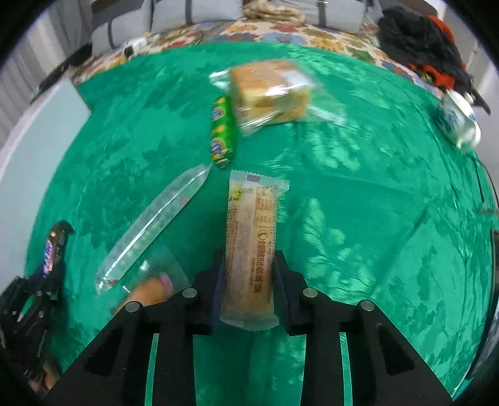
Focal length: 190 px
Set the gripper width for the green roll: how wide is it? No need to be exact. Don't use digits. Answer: One inch
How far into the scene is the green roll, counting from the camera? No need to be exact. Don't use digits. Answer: Six inches
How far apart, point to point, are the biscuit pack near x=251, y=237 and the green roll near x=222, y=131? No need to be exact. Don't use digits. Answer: Four inches
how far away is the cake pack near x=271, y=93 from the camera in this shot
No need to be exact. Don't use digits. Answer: Six inches
